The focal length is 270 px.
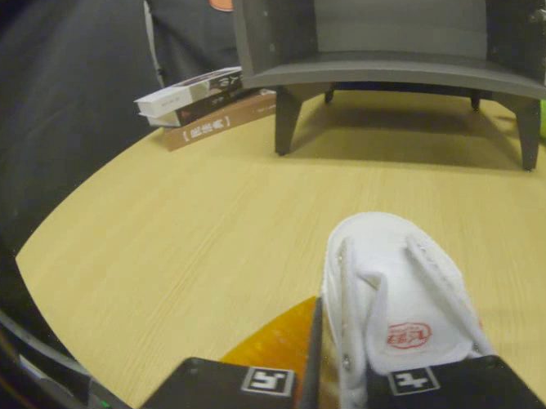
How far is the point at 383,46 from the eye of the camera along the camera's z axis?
0.239 m

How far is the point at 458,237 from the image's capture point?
11.4 cm

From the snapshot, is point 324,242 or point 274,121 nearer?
point 324,242

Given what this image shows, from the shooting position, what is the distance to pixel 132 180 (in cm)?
25.1

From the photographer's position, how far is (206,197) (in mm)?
194

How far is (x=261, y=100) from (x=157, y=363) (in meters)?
0.299

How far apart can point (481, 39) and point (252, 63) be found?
26.5 centimetres

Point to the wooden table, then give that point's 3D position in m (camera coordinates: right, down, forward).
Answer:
[173, 242], at (-0.064, 0.027, 0.162)

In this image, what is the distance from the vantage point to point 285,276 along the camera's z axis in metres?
0.124

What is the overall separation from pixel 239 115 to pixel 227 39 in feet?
0.766

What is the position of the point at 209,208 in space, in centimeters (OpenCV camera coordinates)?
(-4.4, 0.3, 18.2)

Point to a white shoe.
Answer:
[398,300]

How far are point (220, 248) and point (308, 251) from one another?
0.165 feet

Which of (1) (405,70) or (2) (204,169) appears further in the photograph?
(2) (204,169)

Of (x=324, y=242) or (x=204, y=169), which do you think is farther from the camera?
(x=204, y=169)

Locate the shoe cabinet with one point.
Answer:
[394,70]

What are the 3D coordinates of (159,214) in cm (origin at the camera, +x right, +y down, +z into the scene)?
(-8.7, 0.8, 19.1)

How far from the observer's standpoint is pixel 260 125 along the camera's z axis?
11.38 inches

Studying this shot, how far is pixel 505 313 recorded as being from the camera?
72 mm

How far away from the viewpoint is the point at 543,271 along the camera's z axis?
0.077m

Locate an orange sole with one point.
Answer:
(284, 344)
